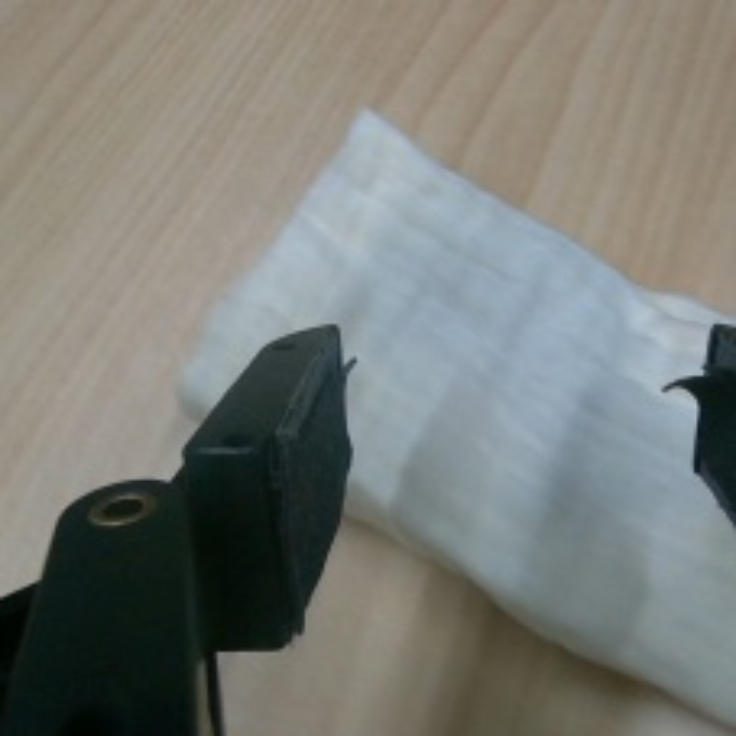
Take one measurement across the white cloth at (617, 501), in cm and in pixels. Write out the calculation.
Real span: about 7.8 cm
Opposite edges: (553, 636), (709, 311)
Apparent span = sqrt((709 - 553)^2 + (636 - 311)^2) = 361 px
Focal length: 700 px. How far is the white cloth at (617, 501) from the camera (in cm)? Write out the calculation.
Distance from the camera = focal length * real span / apparent span = 700 * 7.8 / 361 = 15.1 cm
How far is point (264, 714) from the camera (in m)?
0.127
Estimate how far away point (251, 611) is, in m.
0.076
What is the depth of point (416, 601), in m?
0.134
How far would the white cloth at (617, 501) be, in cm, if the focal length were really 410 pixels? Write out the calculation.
Distance from the camera = focal length * real span / apparent span = 410 * 7.8 / 361 = 8.9 cm
